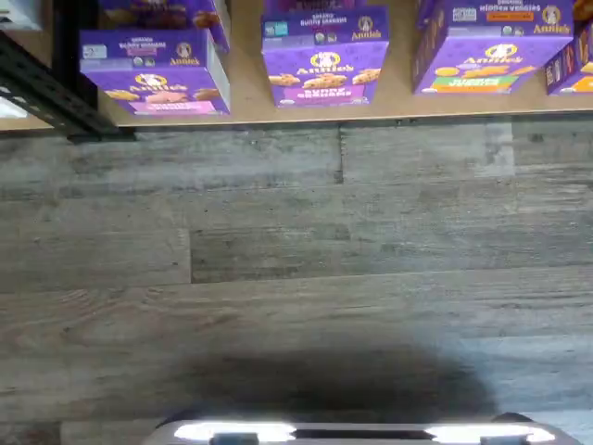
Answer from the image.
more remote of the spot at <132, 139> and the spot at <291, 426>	spot at <132, 139>
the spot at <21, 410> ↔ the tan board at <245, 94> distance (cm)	58
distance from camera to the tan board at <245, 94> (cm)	81
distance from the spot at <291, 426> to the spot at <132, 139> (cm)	52
